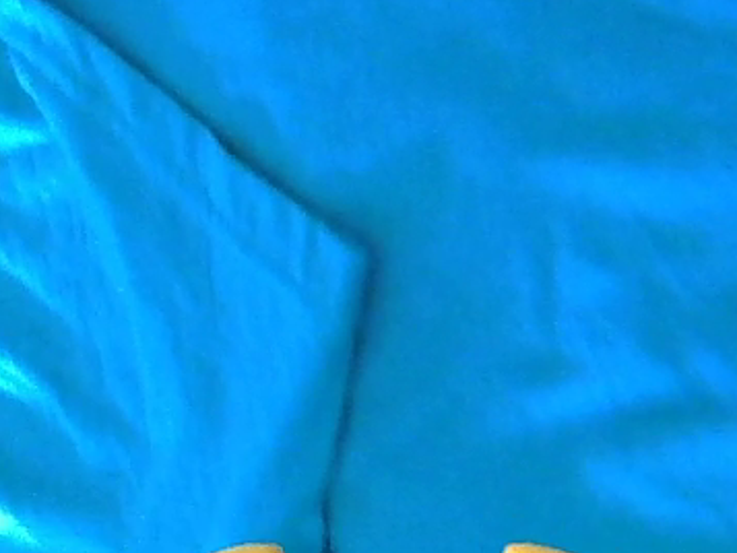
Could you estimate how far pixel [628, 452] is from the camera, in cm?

approx. 14.3 cm

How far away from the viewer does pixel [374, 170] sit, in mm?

approx. 168 mm

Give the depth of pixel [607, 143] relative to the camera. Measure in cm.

approx. 13.8 cm

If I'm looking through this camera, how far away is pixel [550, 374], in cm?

approx. 15.0 cm

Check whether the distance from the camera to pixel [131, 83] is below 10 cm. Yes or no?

no

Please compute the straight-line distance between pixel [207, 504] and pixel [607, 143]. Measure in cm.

approx. 13.5 cm

